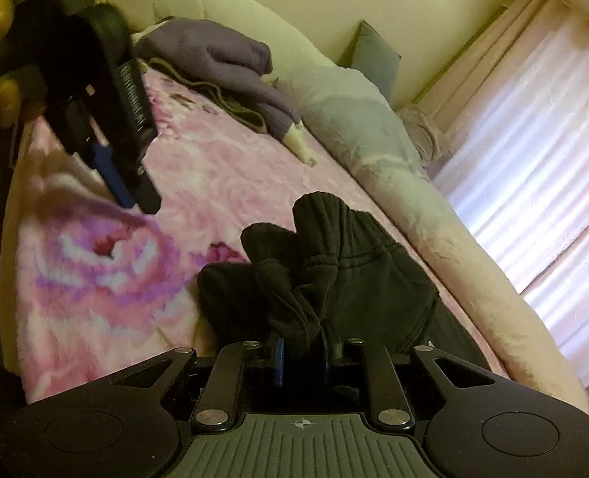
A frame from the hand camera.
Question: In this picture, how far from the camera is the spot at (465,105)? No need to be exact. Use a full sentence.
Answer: The distance between the lens and the spot at (465,105) is 1.75 m.

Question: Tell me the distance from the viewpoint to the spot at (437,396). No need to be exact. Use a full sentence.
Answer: The distance between the camera and the spot at (437,396) comes out to 0.06 m.

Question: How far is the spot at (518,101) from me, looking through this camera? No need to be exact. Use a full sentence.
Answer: Looking through the camera, the spot at (518,101) is about 1.49 m away.

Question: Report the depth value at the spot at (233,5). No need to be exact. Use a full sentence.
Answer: Seen from the camera, the spot at (233,5) lies at a depth of 0.84 m.

